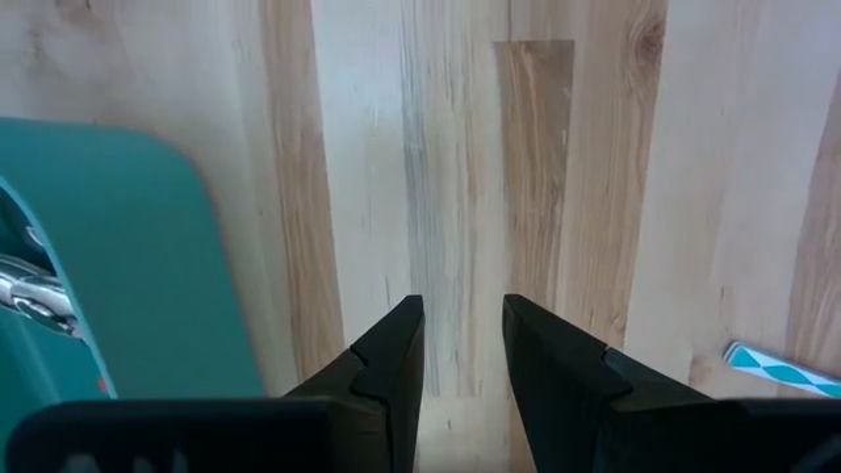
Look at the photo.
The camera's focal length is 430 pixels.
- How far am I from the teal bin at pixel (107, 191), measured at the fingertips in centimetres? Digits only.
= 14.2
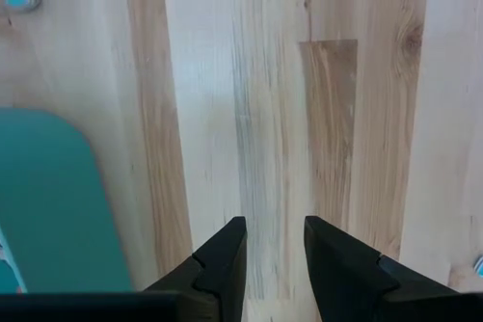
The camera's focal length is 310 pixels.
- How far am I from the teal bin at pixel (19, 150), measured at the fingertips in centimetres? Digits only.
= 14.2
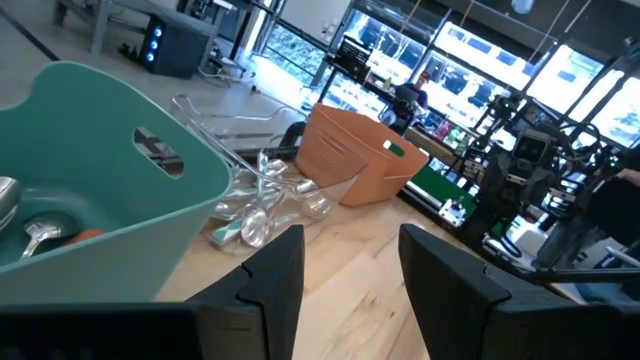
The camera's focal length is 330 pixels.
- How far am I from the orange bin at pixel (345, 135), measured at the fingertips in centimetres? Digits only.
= 42.6
